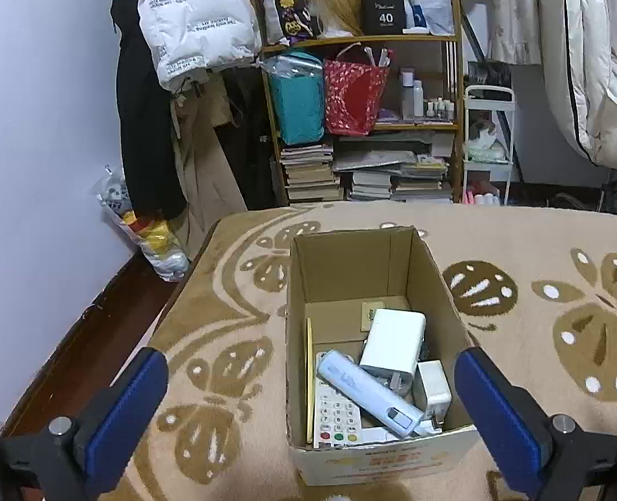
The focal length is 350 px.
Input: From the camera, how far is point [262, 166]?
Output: Point [262, 166] sits about 129.1 cm away.
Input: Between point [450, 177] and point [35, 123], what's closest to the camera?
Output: Closer: point [35, 123]
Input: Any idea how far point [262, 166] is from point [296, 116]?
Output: Just about 26.3 cm.
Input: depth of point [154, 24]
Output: Somewhere near 69.1 cm.
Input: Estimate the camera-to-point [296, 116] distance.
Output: I'd estimate 110.6 cm.
